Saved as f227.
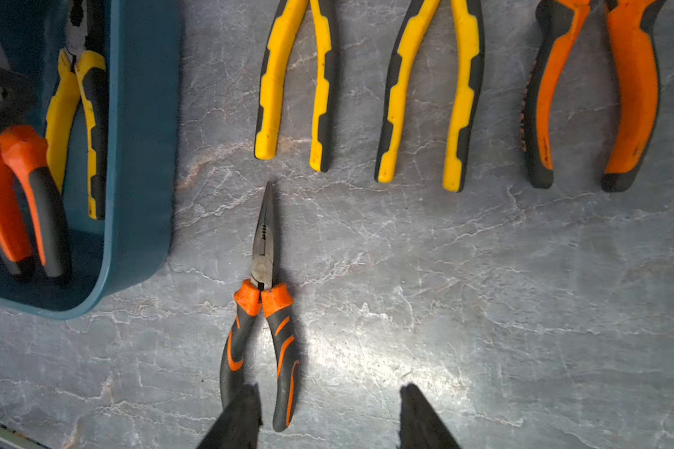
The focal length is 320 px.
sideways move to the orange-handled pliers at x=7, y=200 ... Left 218 millimetres
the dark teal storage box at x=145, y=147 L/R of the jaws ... Left
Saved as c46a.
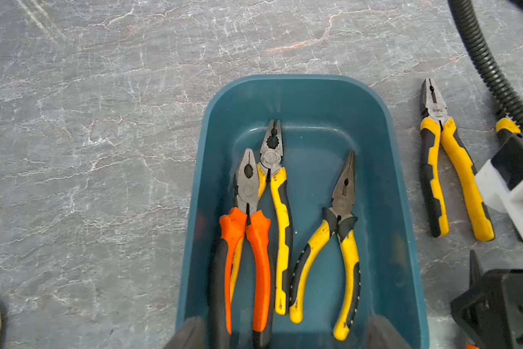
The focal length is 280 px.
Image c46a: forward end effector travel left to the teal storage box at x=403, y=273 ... 93 millimetres
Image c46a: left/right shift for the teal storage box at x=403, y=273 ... Right 92 millimetres
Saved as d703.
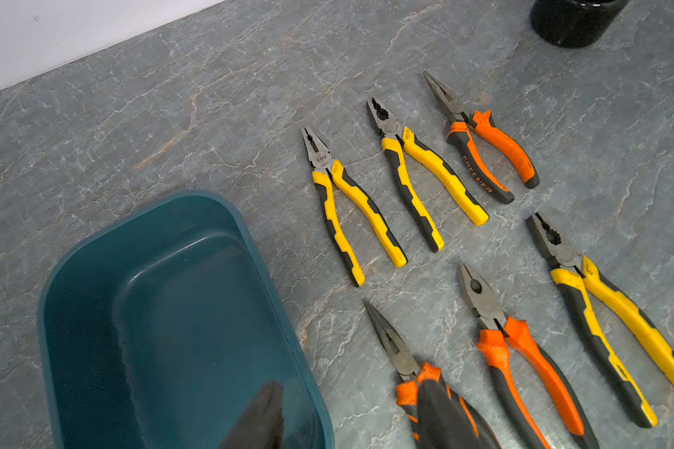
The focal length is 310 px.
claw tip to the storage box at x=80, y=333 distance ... 266 millimetres
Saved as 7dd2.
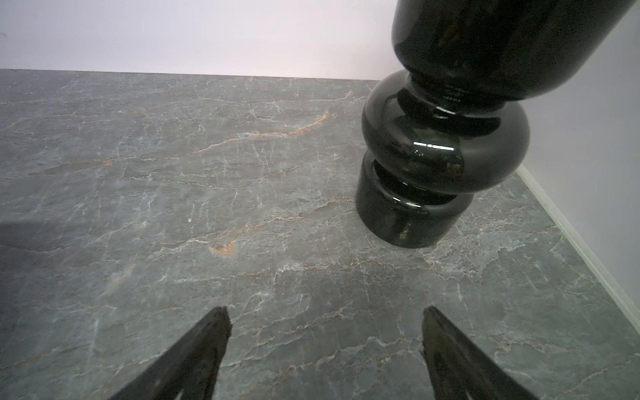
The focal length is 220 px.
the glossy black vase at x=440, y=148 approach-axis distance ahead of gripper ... 59 millimetres
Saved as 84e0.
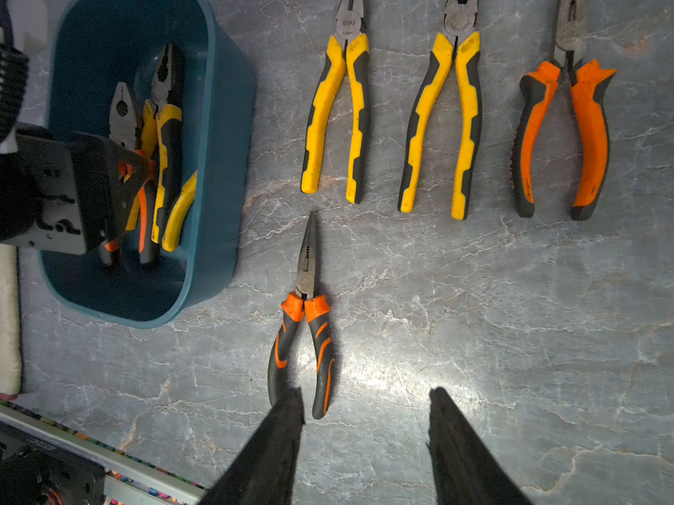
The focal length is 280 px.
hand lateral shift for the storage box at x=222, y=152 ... Left 111 millimetres
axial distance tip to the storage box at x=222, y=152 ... 166 millimetres
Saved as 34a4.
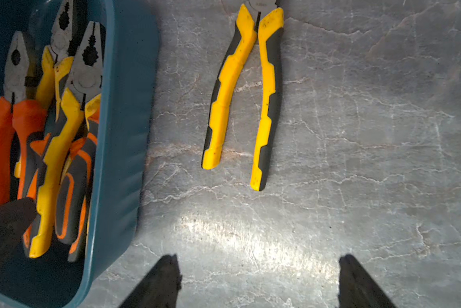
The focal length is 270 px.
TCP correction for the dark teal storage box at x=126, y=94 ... Left 92 millimetres, then up 19 millimetres
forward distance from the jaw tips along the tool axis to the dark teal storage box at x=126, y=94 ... 113 millimetres
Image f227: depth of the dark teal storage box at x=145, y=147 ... 210 millimetres
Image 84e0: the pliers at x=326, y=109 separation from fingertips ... 212 millimetres
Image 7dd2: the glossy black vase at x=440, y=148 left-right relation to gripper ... Right
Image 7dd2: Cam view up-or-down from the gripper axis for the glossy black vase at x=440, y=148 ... Up
